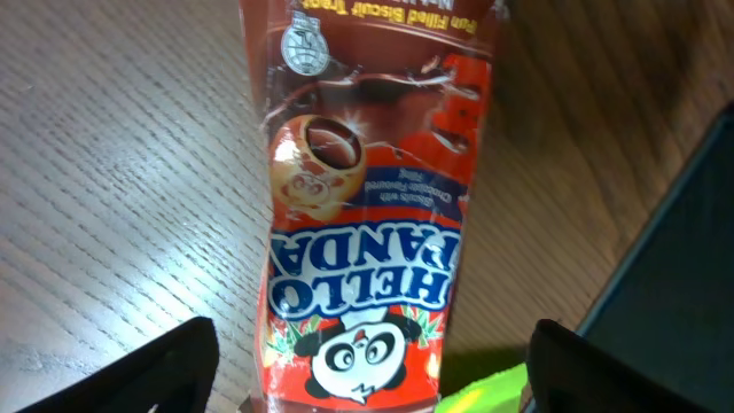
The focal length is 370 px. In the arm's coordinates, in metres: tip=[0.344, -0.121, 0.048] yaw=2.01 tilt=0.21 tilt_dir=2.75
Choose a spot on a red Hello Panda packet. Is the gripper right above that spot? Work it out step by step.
Red Hello Panda packet: at (367, 196)
Going straight down, the gripper lands at: (360, 310)
Error right in the image ≈ 0.002 m
Error up in the image ≈ 0.034 m
Image right, in the arm's axes = (cos(yaw), sin(yaw)) = (cos(2.01), sin(2.01)) = (-0.425, 0.905)
Image up, in the arm's axes = (-sin(yaw), cos(yaw)) = (-0.905, -0.425)
Move = error right × image right + error up × image up = 0.002 × (-0.425, 0.905) + 0.034 × (-0.905, -0.425) = (-0.032, -0.013) m
Goal = tip + move = (0.344, -0.121) + (-0.032, -0.013) = (0.312, -0.134) m
Length of the move = √((-0.032)² + (-0.013)²) = 0.035 m
Lined up (within 0.02 m)? 0.035 ≥ 0.02, so no
